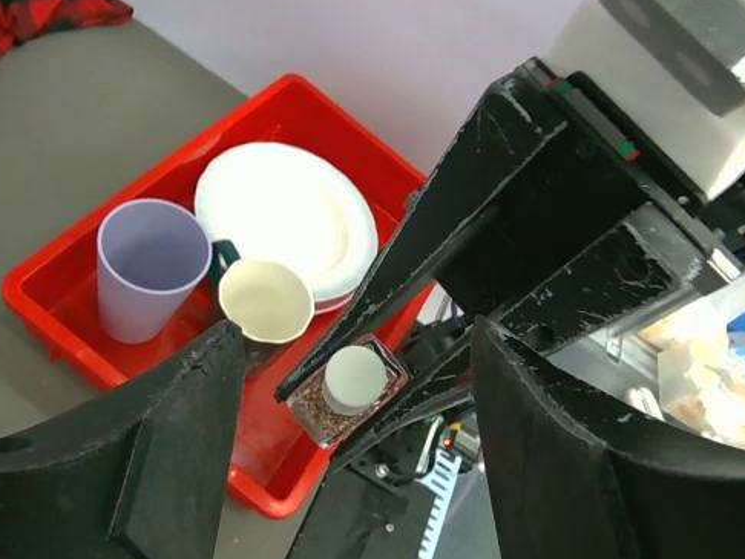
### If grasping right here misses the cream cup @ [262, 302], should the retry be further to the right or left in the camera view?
left

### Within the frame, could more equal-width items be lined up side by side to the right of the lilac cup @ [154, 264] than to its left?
yes

